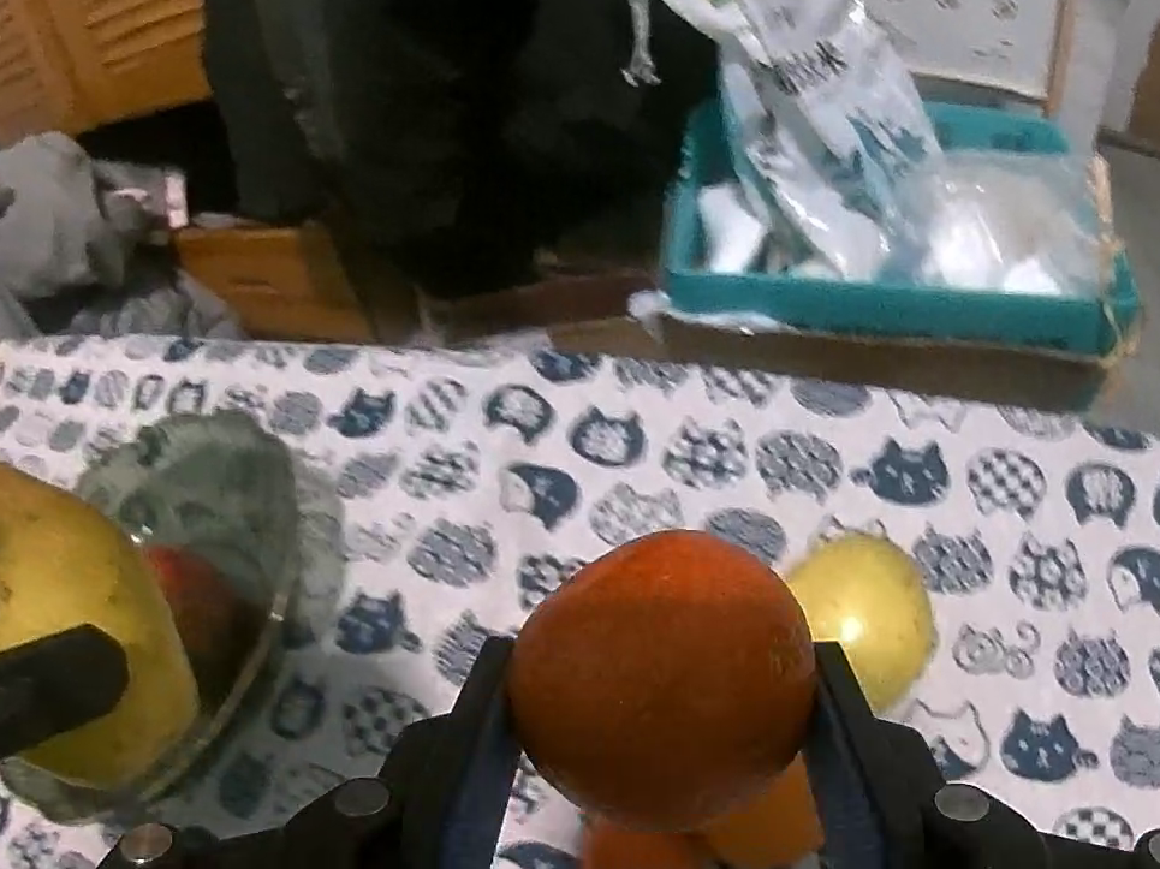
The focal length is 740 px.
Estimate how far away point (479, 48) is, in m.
0.533
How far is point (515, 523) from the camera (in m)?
0.341
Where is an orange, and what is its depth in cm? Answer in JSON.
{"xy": [661, 683], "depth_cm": 9.3}
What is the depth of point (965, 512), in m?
0.338
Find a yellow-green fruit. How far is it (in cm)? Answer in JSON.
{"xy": [861, 590], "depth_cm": 26.4}
